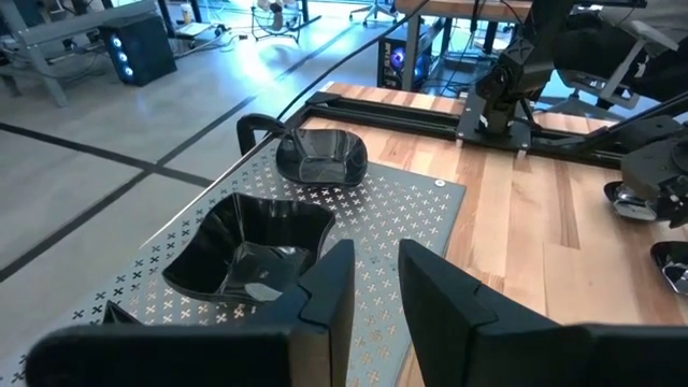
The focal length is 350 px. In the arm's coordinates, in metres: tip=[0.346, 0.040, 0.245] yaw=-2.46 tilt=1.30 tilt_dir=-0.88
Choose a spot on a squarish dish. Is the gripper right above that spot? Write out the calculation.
Squarish dish: at (253, 253)
Spot straight below the gripper: below the picture
Error right in the picture ≈ -0.085 m
Error up in the picture ≈ 0.108 m
Picture right, in the arm's axes = (cos(yaw), sin(yaw)) = (cos(-2.46), sin(-2.46)) = (-0.777, -0.630)
Picture up, in the arm's axes = (-sin(yaw), cos(yaw)) = (0.630, -0.777)
Move = error right · picture right + error up · picture up = -0.085 · (-0.777, -0.630) + 0.108 · (0.630, -0.777) = (0.134, -0.030) m
Goal = tip + move = (0.346, 0.040) + (0.134, -0.030) = (0.480, 0.010) m
Distance to move = √(0.134² + (-0.030)²) = 0.137 m
Lined up (within 0.02 m)? 0.137 ≥ 0.02, so no
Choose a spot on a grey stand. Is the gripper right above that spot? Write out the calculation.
Grey stand: at (414, 210)
Spot straight below the gripper: below the picture
Error right in the picture ≈ 0.043 m
Error up in the picture ≈ 0.159 m
Picture right, in the arm's axes = (cos(yaw), sin(yaw)) = (cos(-2.46), sin(-2.46)) = (-0.777, -0.630)
Picture up, in the arm's axes = (-sin(yaw), cos(yaw)) = (0.630, -0.777)
Move = error right · picture right + error up · picture up = 0.043 · (-0.777, -0.630) + 0.159 · (0.630, -0.777) = (0.067, -0.151) m
Goal = tip + move = (0.346, 0.040) + (0.067, -0.151) = (0.413, -0.111) m
Distance to move = √(0.067² + (-0.151)²) = 0.165 m
Lined up (within 0.02 m)? 0.165 ≥ 0.02, so no
